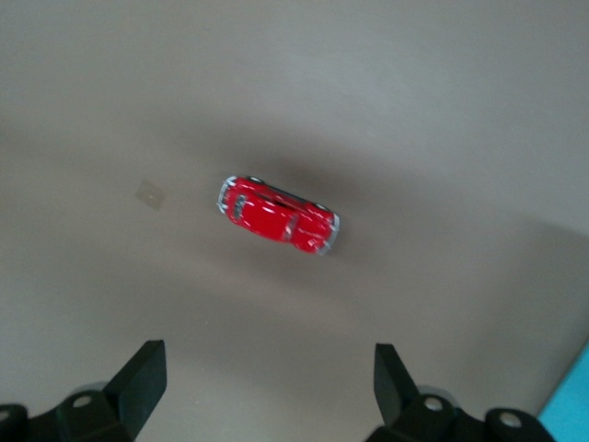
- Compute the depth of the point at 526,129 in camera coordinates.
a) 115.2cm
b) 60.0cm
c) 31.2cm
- c)
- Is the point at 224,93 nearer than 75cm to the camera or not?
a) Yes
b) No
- a)
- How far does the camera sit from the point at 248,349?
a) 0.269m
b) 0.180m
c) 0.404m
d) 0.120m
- c)
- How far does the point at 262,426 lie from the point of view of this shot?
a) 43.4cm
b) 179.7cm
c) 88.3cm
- a)
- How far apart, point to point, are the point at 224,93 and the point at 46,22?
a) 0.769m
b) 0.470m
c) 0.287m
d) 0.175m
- d)
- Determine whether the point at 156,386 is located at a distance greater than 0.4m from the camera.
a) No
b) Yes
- a)
